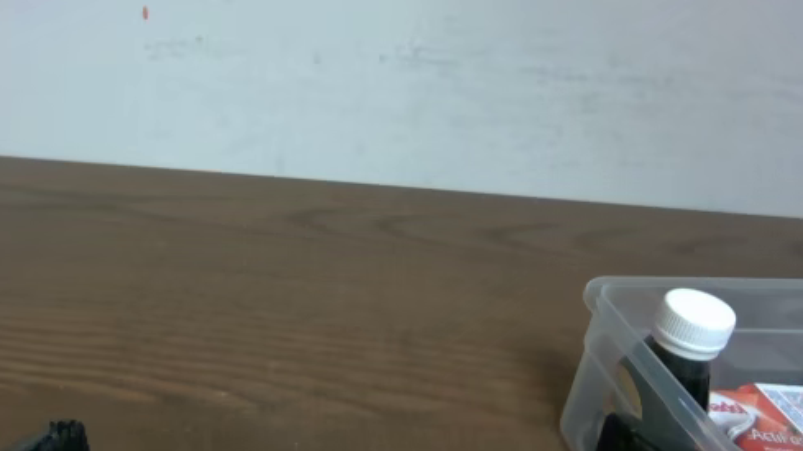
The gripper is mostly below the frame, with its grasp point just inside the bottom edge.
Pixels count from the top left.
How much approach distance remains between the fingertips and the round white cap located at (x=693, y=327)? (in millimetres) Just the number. 131
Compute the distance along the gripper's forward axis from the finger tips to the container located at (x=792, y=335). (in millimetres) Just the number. 204
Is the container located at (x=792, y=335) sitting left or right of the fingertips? right
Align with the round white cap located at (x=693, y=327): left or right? right
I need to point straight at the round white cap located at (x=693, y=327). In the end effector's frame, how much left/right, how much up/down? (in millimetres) right: 165 and down: 62
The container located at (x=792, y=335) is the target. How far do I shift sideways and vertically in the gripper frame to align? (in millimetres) right: 289 and down: 117
